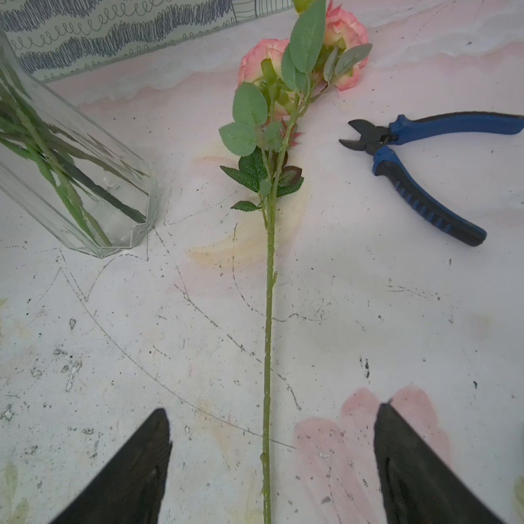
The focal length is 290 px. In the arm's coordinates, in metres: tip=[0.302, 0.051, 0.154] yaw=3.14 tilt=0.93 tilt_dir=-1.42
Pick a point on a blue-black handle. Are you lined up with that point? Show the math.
Blue-black handle: at (474, 121)
Going straight down, the gripper lands at: (305, 417)
Error right in the picture ≈ 0.164 m
Error up in the picture ≈ 0.222 m
Picture right, in the arm's axes = (cos(yaw), sin(yaw)) = (cos(3.14), sin(3.14)) = (-1.000, 0.002)
Picture up, in the arm's axes = (-sin(yaw), cos(yaw)) = (-0.002, -1.000)
Move = error right × picture right + error up × picture up = 0.164 × (-1.000, 0.002) + 0.222 × (-0.002, -1.000) = (-0.164, -0.222) m
Goal = tip + move = (0.302, 0.051) + (-0.164, -0.222) = (0.138, -0.171) m
Distance to move = √((-0.164)² + (-0.222)²) = 0.276 m
Lined up (within 0.02 m)? 0.276 ≥ 0.02, so no
